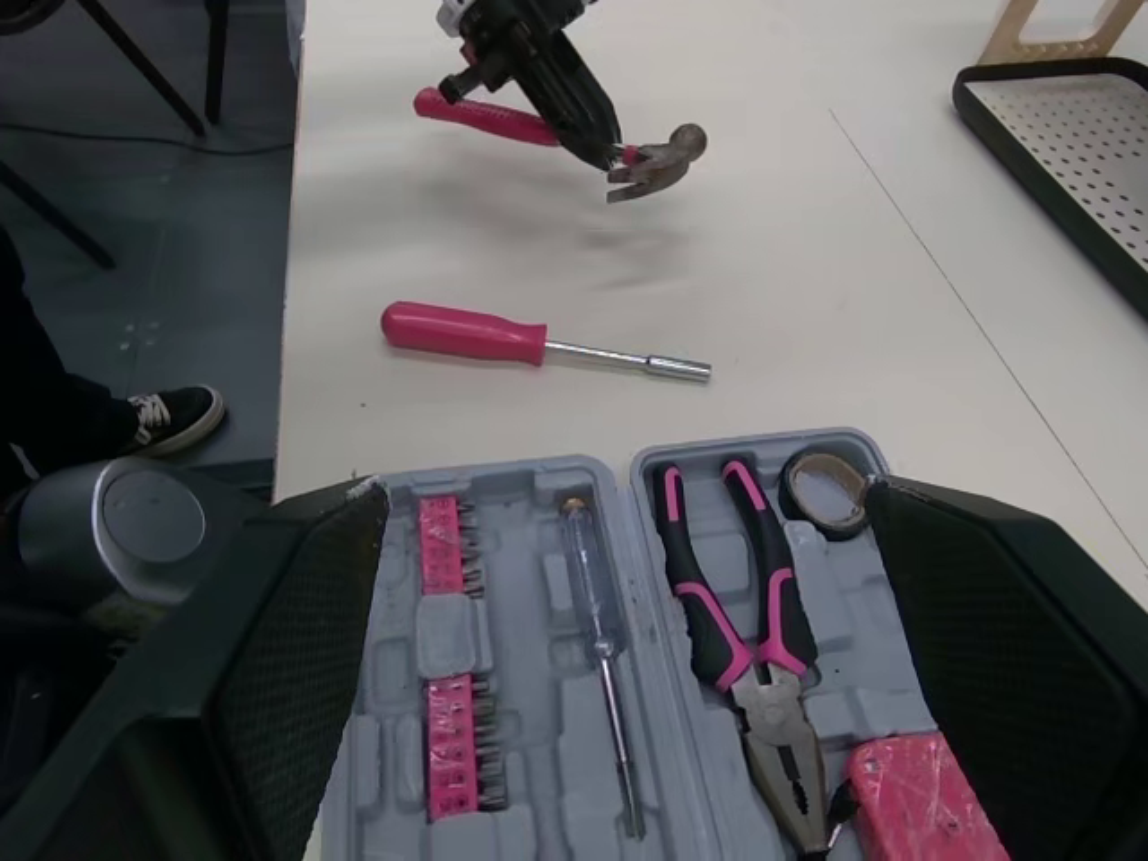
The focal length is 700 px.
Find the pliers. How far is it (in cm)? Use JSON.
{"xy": [759, 673], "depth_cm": 26.8}
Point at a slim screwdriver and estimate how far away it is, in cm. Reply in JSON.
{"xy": [413, 323], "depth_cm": 35.8}
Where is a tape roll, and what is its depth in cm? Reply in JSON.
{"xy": [822, 485], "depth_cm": 31.9}
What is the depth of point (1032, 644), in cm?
6.6
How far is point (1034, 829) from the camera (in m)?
0.067
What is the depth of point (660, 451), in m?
0.314
